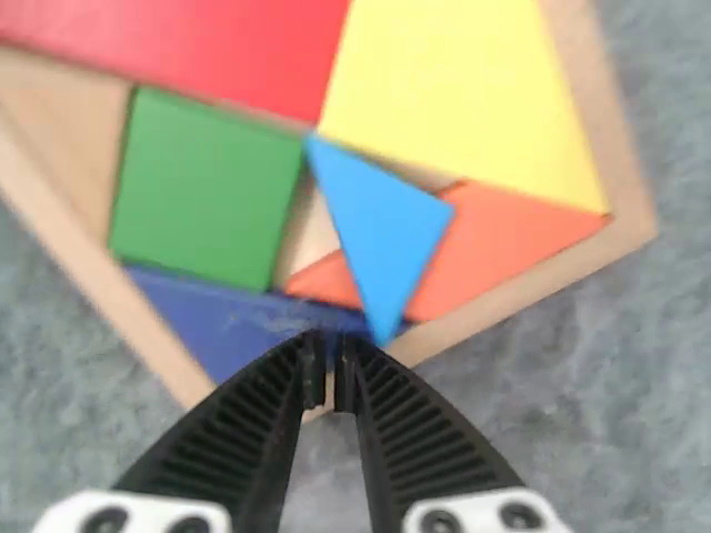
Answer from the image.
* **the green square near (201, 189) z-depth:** 105 mm
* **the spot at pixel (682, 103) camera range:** 119 mm
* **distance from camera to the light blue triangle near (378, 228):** 108 mm
